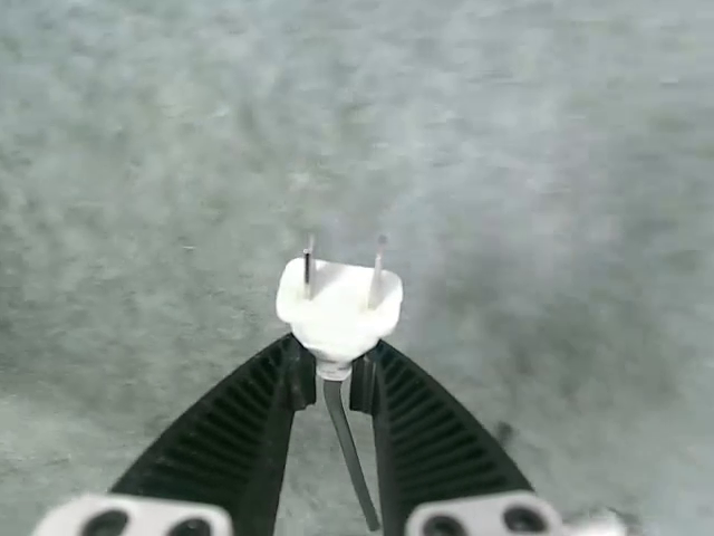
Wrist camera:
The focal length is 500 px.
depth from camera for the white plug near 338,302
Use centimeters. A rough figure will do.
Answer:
It's 13 centimeters away.
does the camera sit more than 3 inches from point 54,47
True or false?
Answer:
true
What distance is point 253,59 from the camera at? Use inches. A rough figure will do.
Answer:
Depth: 7 inches.
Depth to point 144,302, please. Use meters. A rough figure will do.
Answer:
It's 0.22 meters away.
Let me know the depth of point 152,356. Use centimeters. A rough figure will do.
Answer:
23 centimeters from the camera.
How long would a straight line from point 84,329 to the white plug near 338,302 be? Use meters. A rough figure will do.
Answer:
The distance is about 0.15 meters.
